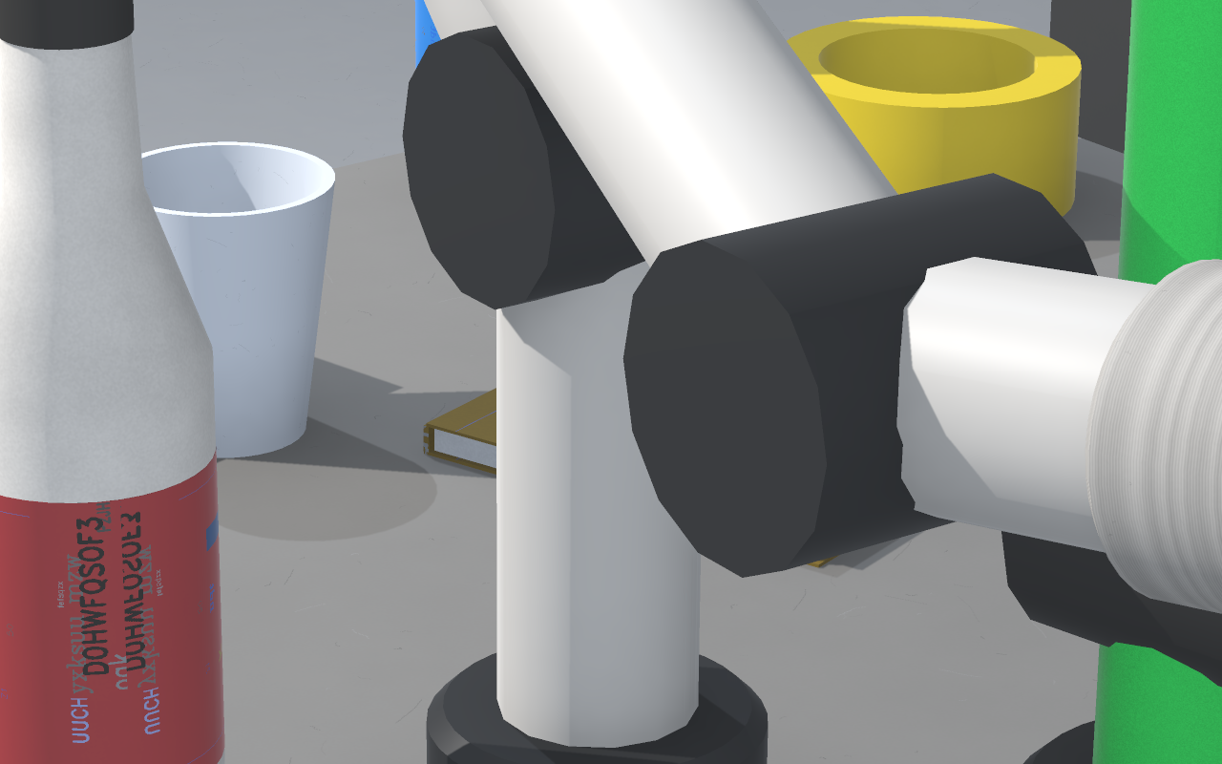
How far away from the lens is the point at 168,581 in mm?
927

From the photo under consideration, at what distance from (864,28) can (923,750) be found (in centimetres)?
47.3

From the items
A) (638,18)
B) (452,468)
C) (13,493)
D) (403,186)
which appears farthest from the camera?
(403,186)

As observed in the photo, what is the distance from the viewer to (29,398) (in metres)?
0.90

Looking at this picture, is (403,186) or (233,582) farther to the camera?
(403,186)

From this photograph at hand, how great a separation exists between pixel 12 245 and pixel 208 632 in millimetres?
103

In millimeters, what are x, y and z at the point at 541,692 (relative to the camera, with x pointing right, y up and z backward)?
(-16, -73, -980)

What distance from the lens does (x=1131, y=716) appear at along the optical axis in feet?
3.08

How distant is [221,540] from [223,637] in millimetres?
65

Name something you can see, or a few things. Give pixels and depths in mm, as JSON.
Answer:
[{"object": "cup", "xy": [249, 275], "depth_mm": 1204}]

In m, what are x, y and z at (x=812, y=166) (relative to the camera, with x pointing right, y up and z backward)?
(0.038, 0.041, -0.785)

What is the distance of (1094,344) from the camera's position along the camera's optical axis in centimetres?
71.6

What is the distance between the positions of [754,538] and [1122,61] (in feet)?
3.10

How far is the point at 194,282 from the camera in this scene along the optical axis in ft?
3.95

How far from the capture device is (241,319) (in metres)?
1.21

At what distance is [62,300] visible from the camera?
0.90 m

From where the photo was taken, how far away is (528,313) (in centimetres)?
94.6

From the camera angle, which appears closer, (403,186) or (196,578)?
(196,578)
